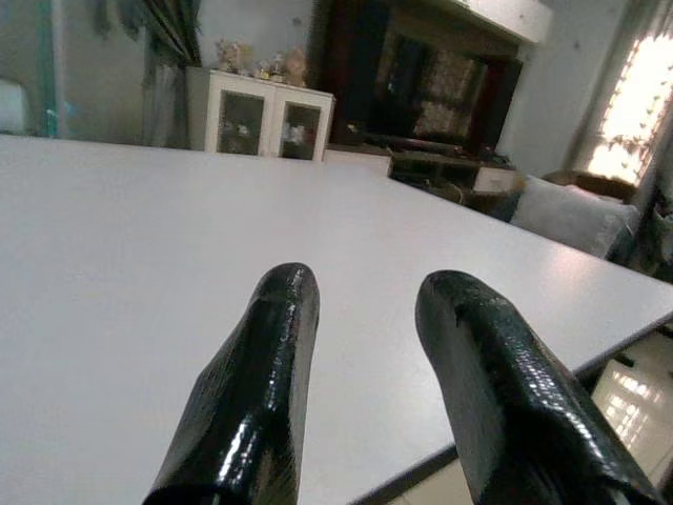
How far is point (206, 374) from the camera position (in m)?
0.07

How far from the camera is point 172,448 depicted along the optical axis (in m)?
0.06

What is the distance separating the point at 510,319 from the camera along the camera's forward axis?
72mm

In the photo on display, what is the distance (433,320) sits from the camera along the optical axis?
9.1 centimetres

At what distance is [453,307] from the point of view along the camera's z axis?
0.264 ft

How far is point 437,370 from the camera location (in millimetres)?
91

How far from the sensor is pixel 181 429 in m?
0.06
